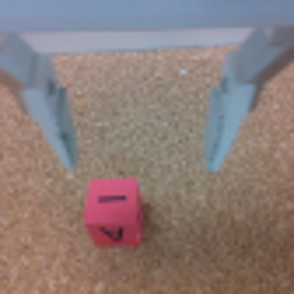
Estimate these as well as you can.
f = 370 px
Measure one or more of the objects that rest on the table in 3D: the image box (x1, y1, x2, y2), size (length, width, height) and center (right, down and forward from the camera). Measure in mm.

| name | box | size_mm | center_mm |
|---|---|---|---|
| red cube | [84, 178, 144, 245] | [37, 37, 34] | [-21, 46, 260] |

